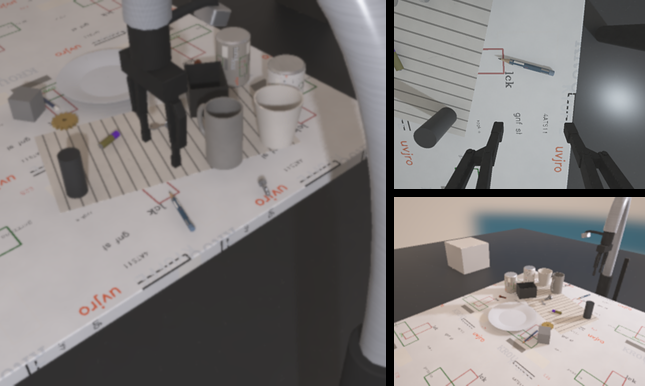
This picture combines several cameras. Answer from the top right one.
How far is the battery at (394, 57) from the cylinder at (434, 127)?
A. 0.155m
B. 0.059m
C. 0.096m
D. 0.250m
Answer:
A.
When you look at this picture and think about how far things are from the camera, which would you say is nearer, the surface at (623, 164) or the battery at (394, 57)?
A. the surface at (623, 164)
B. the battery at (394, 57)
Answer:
B.
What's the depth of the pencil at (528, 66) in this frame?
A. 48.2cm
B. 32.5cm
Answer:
B.
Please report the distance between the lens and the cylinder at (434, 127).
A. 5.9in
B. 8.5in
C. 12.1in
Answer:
C.
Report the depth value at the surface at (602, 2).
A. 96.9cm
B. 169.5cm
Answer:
A.
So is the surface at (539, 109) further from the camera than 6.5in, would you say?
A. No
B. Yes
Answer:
B.
